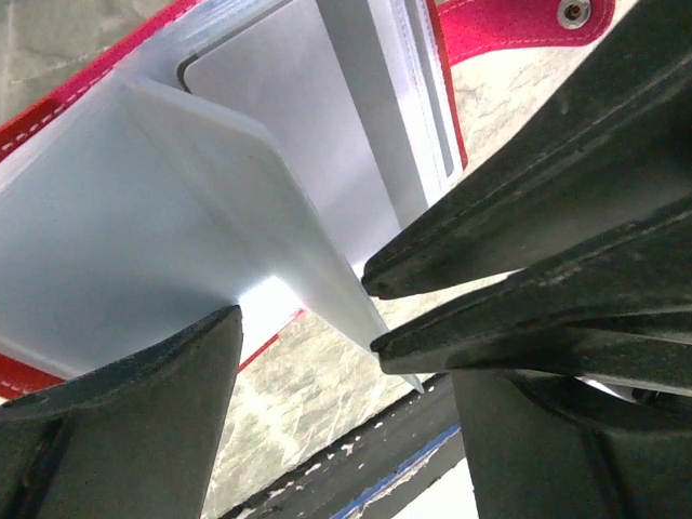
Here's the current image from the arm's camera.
(1) Between the surface at column 627, row 208 and the surface at column 447, row 295, which is nearer the lens?
Solution: The surface at column 627, row 208
(2) Between the surface at column 468, row 300 and the surface at column 349, row 227, which is nearer the lens?
Solution: The surface at column 468, row 300
(3) Between the surface at column 634, row 186 and the surface at column 269, row 215, which is nearer the lens?
Solution: The surface at column 634, row 186
(4) Find the real distance, not the image one, between the surface at column 447, row 295 and the surface at column 634, row 186. In centimeters, please.
Solution: 16.6 centimeters
(5) the depth at the surface at column 14, row 119 (centimeters)?
Solution: 9.4 centimeters
(6) Please estimate how far the surface at column 349, row 227 lies from the surface at column 627, row 208. In centimeters, please.
Solution: 8.3 centimeters
